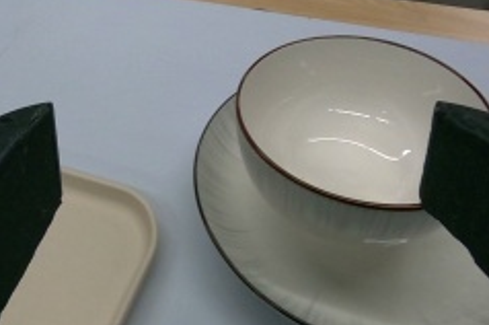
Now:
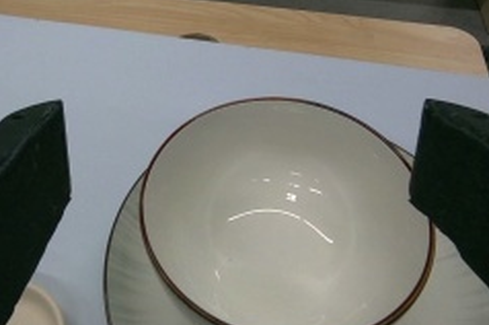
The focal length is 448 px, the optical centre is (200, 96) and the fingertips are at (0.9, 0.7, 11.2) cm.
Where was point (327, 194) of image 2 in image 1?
[394, 124]
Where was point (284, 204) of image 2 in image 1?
[354, 133]
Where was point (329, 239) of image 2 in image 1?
[394, 158]
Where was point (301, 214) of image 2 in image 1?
[368, 144]
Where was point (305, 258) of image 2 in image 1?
[372, 177]
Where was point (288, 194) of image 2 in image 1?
[358, 123]
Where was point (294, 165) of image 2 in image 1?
[365, 98]
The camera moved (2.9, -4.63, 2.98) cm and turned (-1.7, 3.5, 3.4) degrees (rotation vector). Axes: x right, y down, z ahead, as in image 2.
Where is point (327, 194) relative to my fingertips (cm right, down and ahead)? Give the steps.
In image 1: (394, 124)
Lens distortion: small
Corrected for the turn = (394, 124) rotated by (1.7, -3.5, -3.4) degrees = (363, 100)
Parallax in y = 100 - 194 = -94 px
Pixels from centre = 100 - 96 = 4 px
Depth = (focal length × move down - pixels from centre × move ahead) / parallax = (448 × (-4.63) - 4 × 2.98) / (-94) = (-2074.24 - 11.92) / (-94) = -2086.16 / (-94) = 22.2 cm
Right of the camera = (x - centre x) × depth / focal length = (327 - 200) × 22.2 / 448 = 6.3 cm
Down from the camera = (y - centre y) × depth / focal length = (194 - 96) × 22.2 / 448 = 4.9 cm
From the fingertips = (right, down, depth) - fingertips = (6.3, 4.9, 22.2) - (0.9, 0.7, 11.2) = (5.4, 4.2, 11.0) cm
Would the fingertips close on that exact spot? no
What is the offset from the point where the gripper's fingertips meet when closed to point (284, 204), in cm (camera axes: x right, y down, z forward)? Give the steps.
In image 1: (354, 133)
Lens distortion: small
Corrected for the turn = (354, 133) rotated by (1.7, -3.5, -3.4) degrees = (325, 111)
Parallax in y = 111 - 204 = -93 px
Pixels from centre = 111 - 96 = 15 px
Depth = (focal length × move down - pixels from centre × move ahead) / parallax = (448 × (-4.63) - 15 × 2.98) / (-93) = (-2074.24 - 44.7) / (-93) = -2118.94 / (-93) = 22.8 cm
Right of the camera = (x - centre x) × depth / focal length = (284 - 200) × 22.8 / 448 = 4.3 cm
Down from the camera = (y - centre y) × depth / focal length = (204 - 96) × 22.8 / 448 = 5.5 cm
From the fingertips = (right, down, depth) - fingertips = (4.3, 5.5, 22.8) - (0.9, 0.7, 11.2) = (3.4, 4.8, 11.6) cm
Would the fingertips close on that exact spot? no
